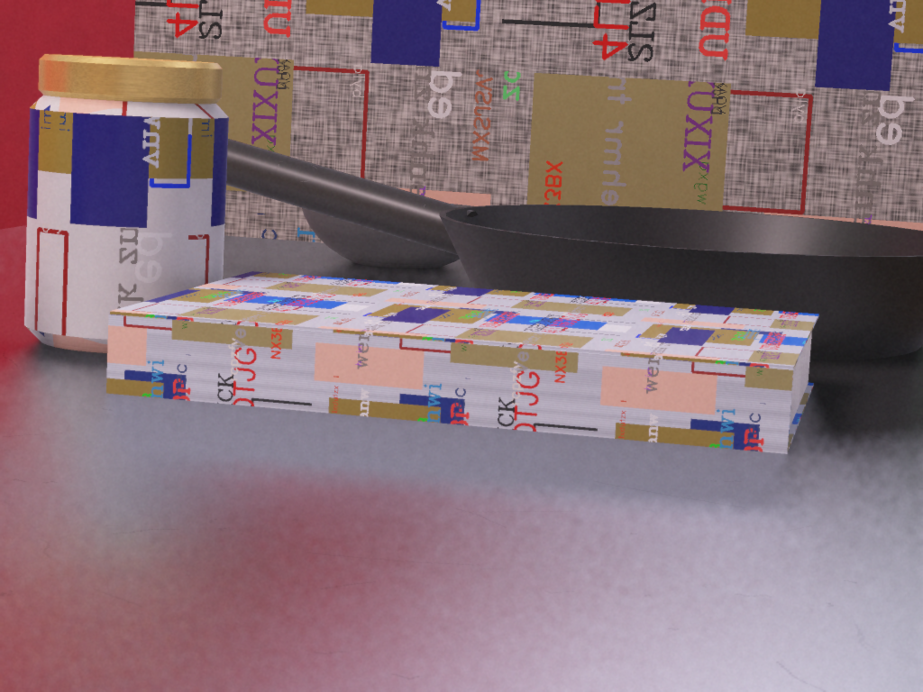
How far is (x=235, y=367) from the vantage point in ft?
2.242

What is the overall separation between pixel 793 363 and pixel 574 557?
177 millimetres

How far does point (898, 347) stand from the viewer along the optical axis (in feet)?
2.916

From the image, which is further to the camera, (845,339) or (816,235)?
(816,235)

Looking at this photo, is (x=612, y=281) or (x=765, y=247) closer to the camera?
(x=612, y=281)

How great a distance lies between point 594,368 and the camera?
0.659m

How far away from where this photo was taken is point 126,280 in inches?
30.45

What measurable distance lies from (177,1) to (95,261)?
71.8 centimetres

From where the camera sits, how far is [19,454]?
586 mm

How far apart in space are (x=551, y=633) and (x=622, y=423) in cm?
23.2

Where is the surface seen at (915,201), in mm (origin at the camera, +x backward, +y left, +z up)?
(-1367, -291, 93)

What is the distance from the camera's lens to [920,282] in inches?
34.07

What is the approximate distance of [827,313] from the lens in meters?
0.850

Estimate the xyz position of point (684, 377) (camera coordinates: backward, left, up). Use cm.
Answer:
(-65.3, -6.8, -1.0)

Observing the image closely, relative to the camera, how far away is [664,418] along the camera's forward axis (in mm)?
656

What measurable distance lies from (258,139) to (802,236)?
0.523 m

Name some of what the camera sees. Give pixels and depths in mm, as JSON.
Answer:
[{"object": "pan", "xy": [827, 286], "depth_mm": 842}, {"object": "book", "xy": [472, 358], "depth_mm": 666}]

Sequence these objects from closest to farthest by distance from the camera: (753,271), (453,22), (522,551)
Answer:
(522,551) → (753,271) → (453,22)
